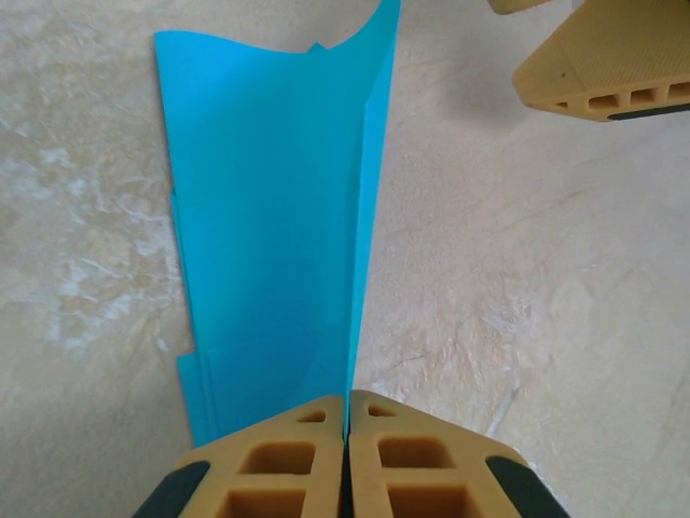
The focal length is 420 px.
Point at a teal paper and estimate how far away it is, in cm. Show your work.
Location: (275, 239)
Opposite edges: (176, 231), (374, 216)
Apparent span = sqrt((374 - 176)**2 + (231 - 216)**2) = 199 px
True span ~ 6.3 cm
Depth = focal length * true span / apparent span = 420 * 6.3 / 199 = 13.3 cm
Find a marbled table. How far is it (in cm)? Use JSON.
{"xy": [561, 281], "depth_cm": 17.3}
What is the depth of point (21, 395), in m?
0.085
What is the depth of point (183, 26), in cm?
14.1
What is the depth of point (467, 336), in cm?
14.0
